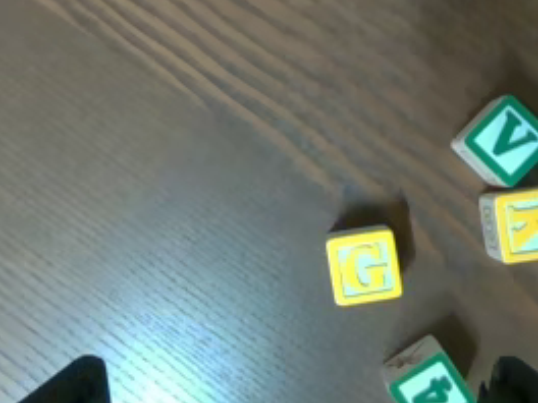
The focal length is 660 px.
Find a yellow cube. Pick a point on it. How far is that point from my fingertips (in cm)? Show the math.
Where the fingertips would meet: at (282, 395), depth ≈ 9.5 cm
Yellow cube: at (363, 275), depth ≈ 29.3 cm
Forward = object depth − fingertip depth = 29.3 − 9.5 = 19.8 cm
Right of the fingertips ≈ 3.4 cm
Down from the fingertips ≈ 1.7 cm
Distance = √(forward² + right² + down²) = √(19.8² + 3.4² + 1.7²) = 20.2 cm
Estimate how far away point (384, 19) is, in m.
0.325
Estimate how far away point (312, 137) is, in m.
0.326
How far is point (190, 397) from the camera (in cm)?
32.6
